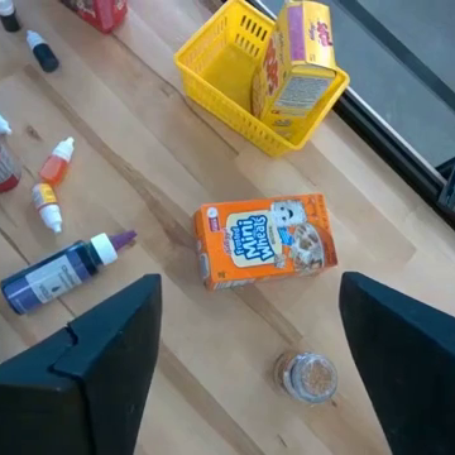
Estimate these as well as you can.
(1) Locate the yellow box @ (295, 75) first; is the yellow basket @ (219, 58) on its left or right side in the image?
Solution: left
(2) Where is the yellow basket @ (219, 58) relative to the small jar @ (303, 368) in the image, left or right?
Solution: left
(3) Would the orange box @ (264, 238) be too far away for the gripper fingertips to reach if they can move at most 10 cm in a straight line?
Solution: yes
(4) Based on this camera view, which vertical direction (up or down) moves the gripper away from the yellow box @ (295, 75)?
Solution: down
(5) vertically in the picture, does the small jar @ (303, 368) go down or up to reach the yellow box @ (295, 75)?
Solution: up
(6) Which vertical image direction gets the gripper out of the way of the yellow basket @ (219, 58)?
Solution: down
